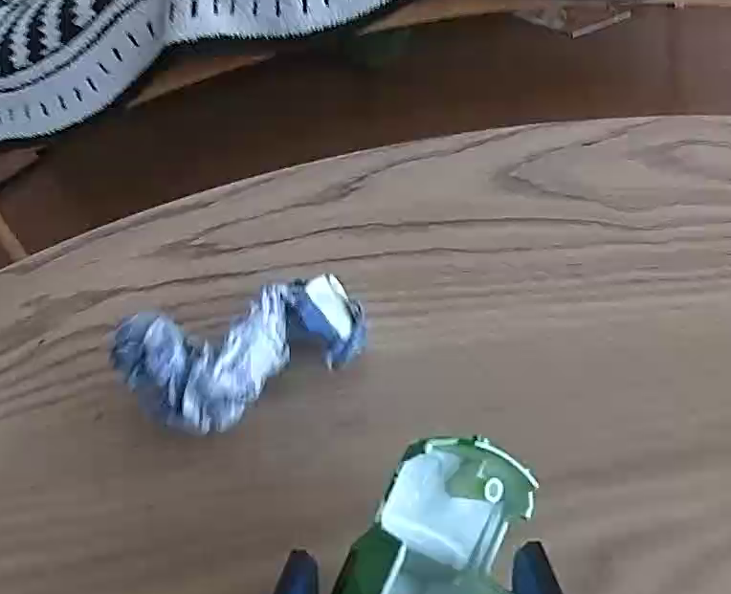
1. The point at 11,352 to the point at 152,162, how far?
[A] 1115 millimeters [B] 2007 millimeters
A
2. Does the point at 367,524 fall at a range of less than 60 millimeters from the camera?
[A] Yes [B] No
B
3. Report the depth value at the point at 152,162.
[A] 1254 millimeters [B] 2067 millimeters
A
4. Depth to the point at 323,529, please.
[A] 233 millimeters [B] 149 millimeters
B
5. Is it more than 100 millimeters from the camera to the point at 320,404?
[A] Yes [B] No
A
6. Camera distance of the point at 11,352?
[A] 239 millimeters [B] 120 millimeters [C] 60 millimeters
A
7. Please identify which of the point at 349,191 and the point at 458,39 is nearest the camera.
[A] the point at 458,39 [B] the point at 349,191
B
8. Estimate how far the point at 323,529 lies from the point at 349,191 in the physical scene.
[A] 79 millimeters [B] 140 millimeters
B
